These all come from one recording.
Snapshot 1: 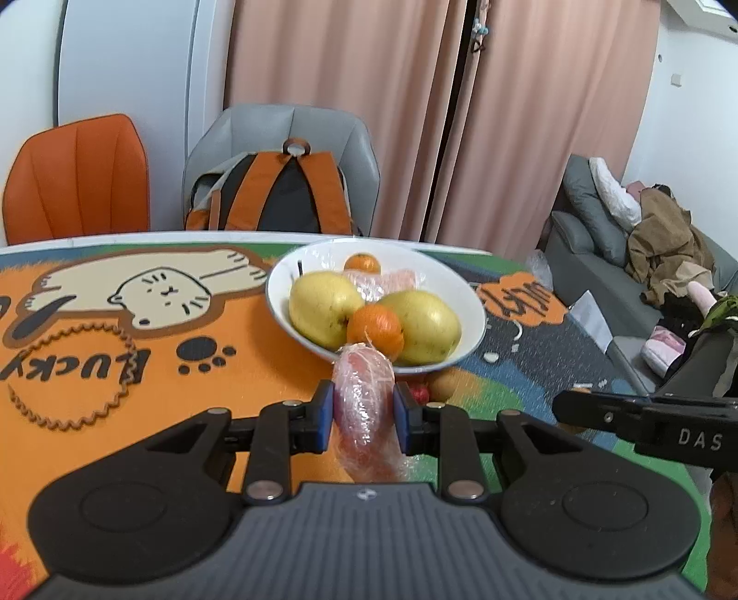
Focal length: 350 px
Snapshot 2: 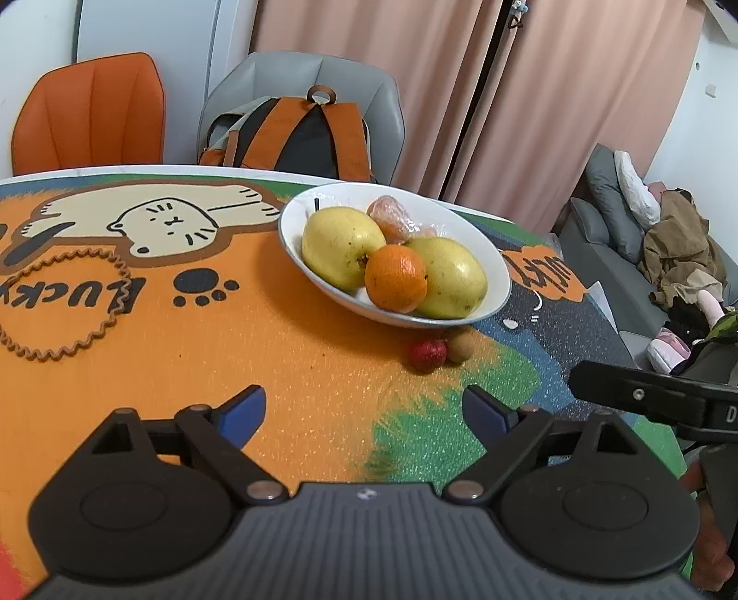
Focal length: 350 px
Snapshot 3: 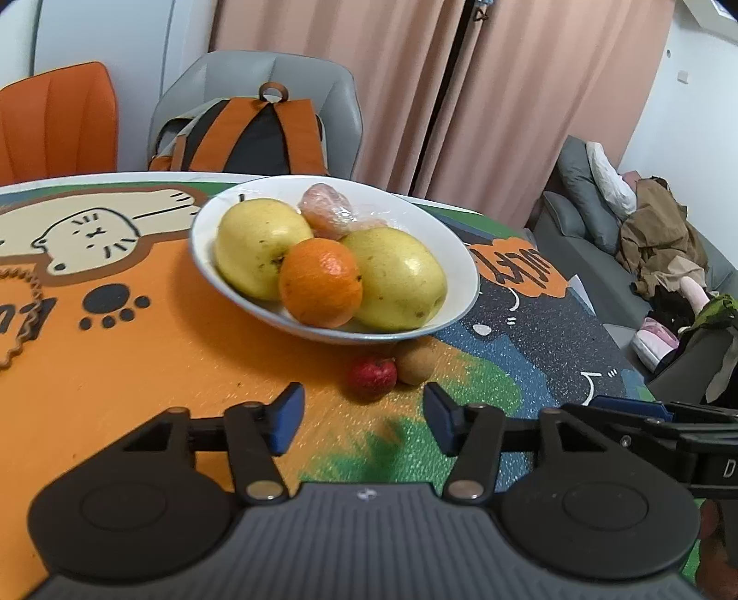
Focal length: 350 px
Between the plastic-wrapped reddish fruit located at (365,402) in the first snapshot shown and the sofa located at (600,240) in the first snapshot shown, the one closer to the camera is the plastic-wrapped reddish fruit.
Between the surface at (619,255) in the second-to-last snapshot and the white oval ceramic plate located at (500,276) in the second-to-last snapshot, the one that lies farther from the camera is the surface at (619,255) in the second-to-last snapshot.
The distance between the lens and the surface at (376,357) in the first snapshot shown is 15.7 cm.
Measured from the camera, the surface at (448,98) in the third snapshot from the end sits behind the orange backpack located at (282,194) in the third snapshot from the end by 61.5 cm.
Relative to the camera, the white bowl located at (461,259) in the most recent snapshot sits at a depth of 25.5 cm.
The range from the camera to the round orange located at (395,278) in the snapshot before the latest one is 20.1 cm.
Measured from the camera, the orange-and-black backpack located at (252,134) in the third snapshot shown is 55.4 cm away.
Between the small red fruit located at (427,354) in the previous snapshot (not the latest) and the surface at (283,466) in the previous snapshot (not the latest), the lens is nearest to the surface at (283,466) in the previous snapshot (not the latest).
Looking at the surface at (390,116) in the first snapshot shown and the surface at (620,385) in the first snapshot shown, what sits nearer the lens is the surface at (620,385) in the first snapshot shown.
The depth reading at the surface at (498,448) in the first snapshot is 9.2 cm.
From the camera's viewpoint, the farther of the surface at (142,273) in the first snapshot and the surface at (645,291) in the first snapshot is the surface at (645,291) in the first snapshot.
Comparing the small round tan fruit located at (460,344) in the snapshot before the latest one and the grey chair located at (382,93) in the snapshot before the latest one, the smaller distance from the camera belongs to the small round tan fruit.
